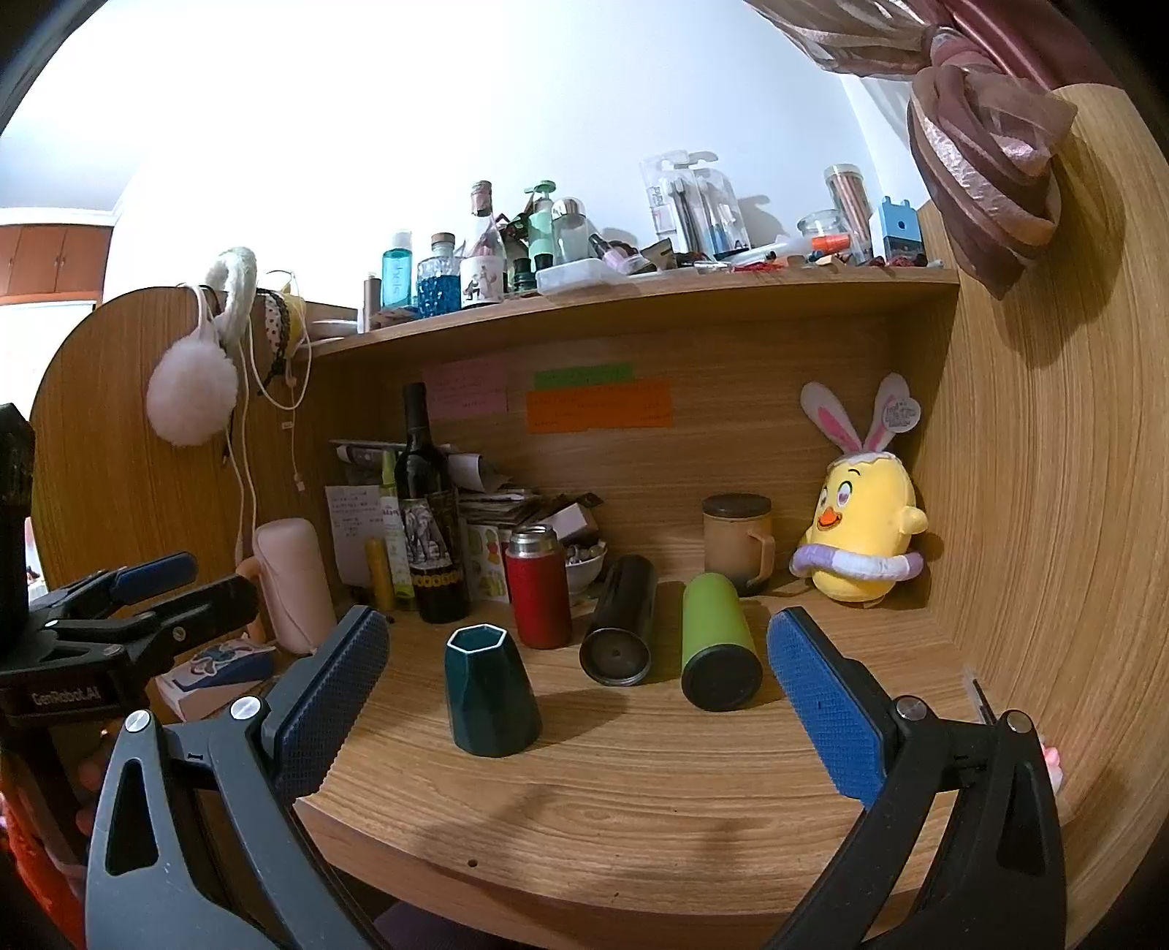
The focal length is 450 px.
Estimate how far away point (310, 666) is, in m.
0.079
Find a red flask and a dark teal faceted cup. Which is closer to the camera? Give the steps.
Red flask: at (533, 562), depth ≈ 44.4 cm
Dark teal faceted cup: at (493, 707), depth ≈ 29.3 cm
Compare the depths: 29.3 < 44.4
Closer: dark teal faceted cup
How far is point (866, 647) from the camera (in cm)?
36.6
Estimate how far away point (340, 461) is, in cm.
60.7
